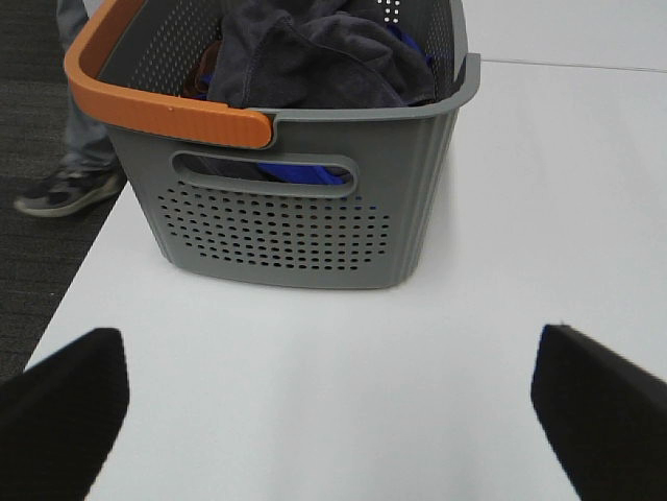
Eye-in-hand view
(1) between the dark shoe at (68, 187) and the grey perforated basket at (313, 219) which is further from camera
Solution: dark shoe
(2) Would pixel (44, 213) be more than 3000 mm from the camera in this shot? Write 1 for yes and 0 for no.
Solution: 0
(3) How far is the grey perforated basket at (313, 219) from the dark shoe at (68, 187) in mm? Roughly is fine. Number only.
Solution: 1334
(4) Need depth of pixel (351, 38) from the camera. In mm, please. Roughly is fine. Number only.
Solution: 492
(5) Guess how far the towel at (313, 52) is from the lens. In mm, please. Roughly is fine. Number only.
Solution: 439
